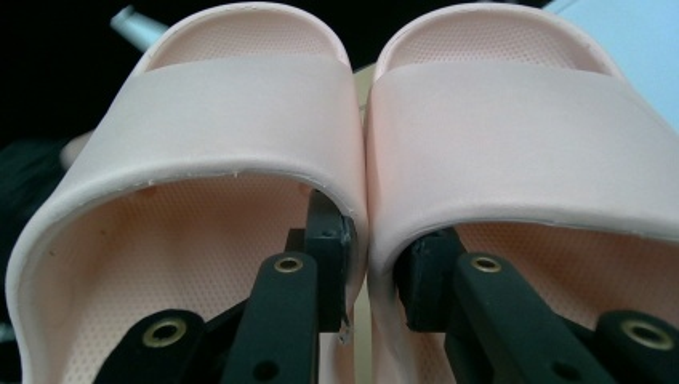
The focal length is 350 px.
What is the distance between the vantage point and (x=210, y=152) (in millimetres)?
82

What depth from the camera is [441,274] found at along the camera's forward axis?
0.253 ft

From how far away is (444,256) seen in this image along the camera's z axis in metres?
0.08

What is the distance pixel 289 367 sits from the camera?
45 mm

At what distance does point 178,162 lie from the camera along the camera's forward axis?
8.0 cm

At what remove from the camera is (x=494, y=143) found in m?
0.08

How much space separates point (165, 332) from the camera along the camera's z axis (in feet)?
0.18

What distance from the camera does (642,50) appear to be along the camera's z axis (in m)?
0.35
